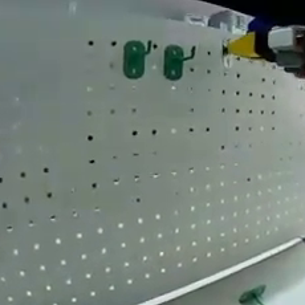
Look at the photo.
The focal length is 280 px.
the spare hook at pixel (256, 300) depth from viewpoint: 32.6 cm
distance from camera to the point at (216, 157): 37.8 cm
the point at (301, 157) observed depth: 46.6 cm
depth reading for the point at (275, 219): 44.9 cm
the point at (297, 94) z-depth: 44.5 cm
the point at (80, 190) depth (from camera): 30.1 cm
